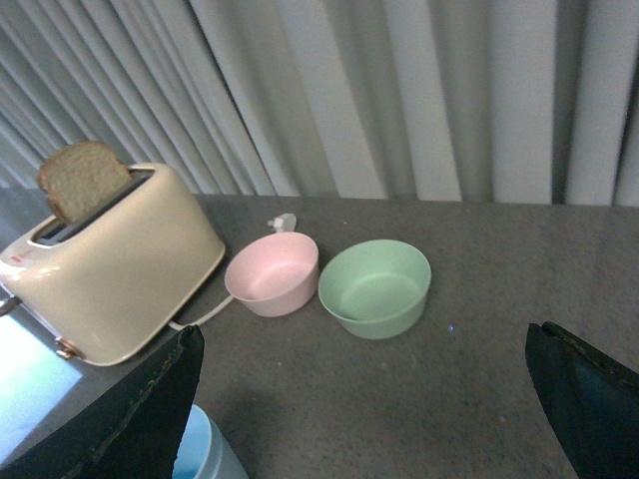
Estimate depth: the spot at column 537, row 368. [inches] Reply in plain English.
The distance from the camera to the spot at column 537, row 368 is 3.7 in.
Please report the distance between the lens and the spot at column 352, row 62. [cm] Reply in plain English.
The z-distance from the camera to the spot at column 352, row 62 is 49.8 cm.
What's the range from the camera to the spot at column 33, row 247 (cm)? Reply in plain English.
The distance from the camera to the spot at column 33, row 247 is 43.8 cm.
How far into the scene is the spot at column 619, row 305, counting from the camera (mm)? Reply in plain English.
The spot at column 619, row 305 has a depth from the camera of 367 mm.
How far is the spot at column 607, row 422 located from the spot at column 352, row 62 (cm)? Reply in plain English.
Going straight from the spot at column 607, row 422 to the spot at column 352, row 62 covers 49.8 cm.
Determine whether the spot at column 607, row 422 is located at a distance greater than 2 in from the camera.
Yes.
